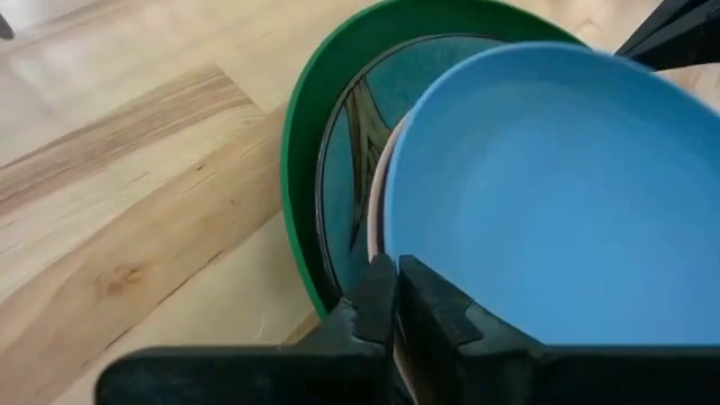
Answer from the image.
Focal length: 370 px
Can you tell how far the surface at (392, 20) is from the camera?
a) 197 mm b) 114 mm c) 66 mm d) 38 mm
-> a
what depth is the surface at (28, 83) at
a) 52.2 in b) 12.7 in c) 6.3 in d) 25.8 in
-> c
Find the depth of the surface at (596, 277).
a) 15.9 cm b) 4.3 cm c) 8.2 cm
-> a
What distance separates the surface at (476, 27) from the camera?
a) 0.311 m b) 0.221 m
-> b
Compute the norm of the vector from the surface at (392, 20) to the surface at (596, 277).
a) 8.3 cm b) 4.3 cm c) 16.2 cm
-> c
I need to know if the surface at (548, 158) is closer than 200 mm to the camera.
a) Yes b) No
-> a
